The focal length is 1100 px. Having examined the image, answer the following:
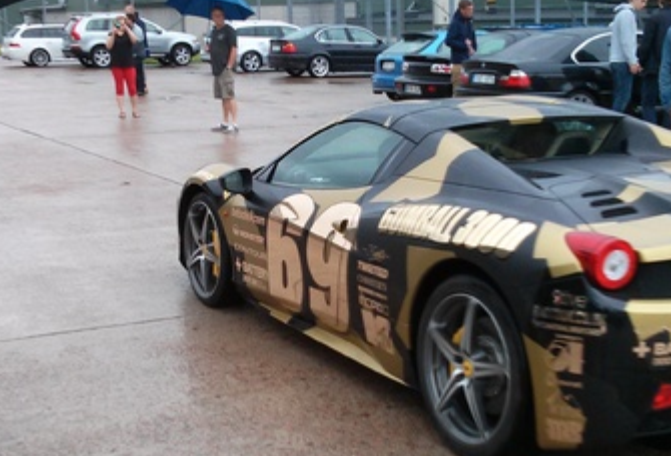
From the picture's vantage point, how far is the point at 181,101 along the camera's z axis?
837 inches

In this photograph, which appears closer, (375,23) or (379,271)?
(379,271)

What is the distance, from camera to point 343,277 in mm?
4816

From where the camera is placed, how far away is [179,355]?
18.2 ft

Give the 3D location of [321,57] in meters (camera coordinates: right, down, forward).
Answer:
(-0.35, -4.20, 27.06)

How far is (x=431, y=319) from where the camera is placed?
14.0 ft

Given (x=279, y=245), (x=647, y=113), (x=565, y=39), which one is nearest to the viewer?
(x=279, y=245)

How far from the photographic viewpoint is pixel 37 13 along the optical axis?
61.7 metres

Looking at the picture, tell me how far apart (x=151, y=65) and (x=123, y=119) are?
730 inches

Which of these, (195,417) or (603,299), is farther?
(195,417)

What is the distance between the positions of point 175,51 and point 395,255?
30814 mm

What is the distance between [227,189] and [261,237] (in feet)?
1.09

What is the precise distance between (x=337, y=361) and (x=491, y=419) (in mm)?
1406

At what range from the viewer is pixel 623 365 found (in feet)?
11.8

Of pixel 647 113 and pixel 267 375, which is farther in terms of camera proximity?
pixel 647 113

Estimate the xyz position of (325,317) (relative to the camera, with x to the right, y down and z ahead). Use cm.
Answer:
(-5, 41, 505)

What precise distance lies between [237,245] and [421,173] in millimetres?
1494

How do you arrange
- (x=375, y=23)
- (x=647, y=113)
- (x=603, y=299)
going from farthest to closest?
(x=375, y=23)
(x=647, y=113)
(x=603, y=299)

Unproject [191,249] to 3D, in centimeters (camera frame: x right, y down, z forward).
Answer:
(-85, 12, 650)

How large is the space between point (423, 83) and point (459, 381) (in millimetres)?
13424

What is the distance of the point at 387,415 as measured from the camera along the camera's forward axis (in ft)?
15.4

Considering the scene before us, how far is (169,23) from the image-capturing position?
51.1 meters

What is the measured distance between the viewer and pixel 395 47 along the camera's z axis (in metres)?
20.5
